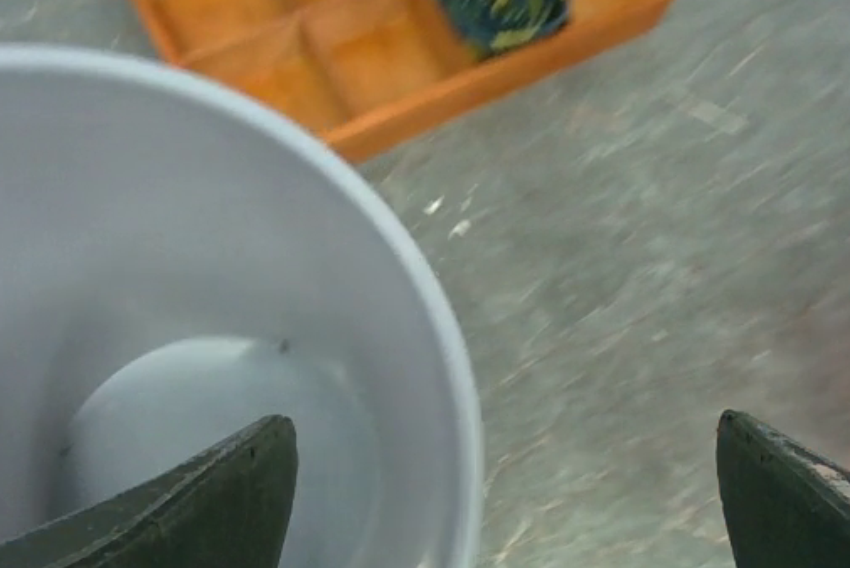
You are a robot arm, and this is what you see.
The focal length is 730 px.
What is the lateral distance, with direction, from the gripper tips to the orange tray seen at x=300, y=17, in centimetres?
left: 13.4 centimetres
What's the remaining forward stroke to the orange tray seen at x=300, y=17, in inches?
15.1 inches
